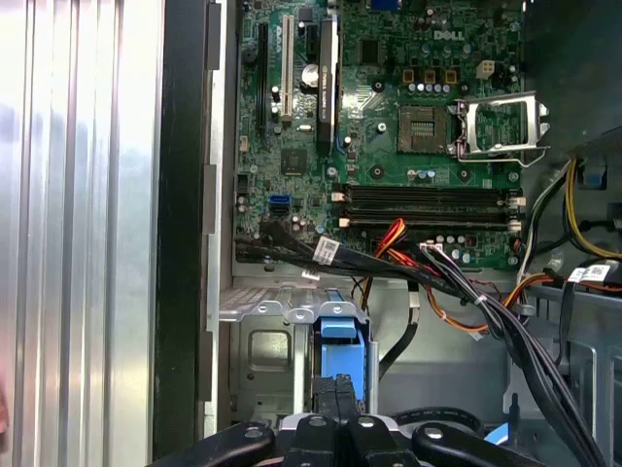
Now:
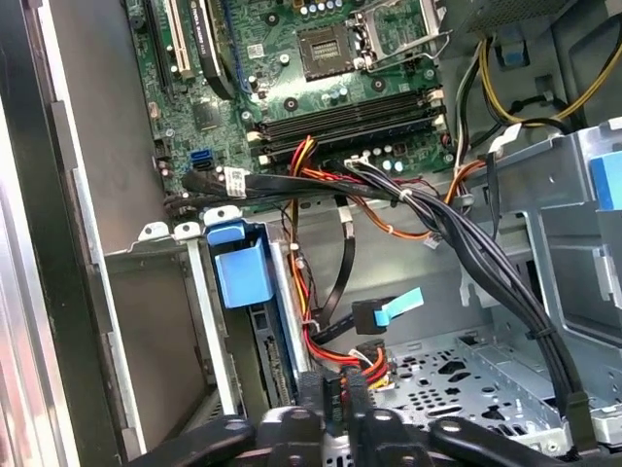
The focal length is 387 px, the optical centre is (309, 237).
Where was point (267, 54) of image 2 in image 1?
[365, 117]
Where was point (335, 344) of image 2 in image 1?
hidden
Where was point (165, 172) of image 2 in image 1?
[242, 208]
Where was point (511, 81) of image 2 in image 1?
[586, 200]
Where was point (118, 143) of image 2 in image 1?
hidden
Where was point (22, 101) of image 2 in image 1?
[180, 159]
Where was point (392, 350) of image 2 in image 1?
hidden
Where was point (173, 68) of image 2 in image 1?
[274, 109]
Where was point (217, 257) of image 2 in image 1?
[324, 347]
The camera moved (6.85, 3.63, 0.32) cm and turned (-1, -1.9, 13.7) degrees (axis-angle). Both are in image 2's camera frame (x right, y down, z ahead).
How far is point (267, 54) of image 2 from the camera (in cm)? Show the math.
In image 1: (365, 117)
Lens distortion: small
With the camera's turn undone = (365, 117) rotated by (1, 1.9, -13.7) degrees = (347, 98)
Disparity in x = 347 - 267 = 80 px
Pixels from centre = 347 - 309 = 38 px
Depth = (focal length * move right - pixels from centre * move ahead) / disparity = (387 * 6.85 - 38 * 0.32) / 80 = (2650.95 - 12.16) / 80 = 2638.79 / 80 = 33.0 cm
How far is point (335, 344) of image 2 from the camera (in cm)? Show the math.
In image 1: hidden, so can't triangulate
Depth by eye ≈ 33.7 cm
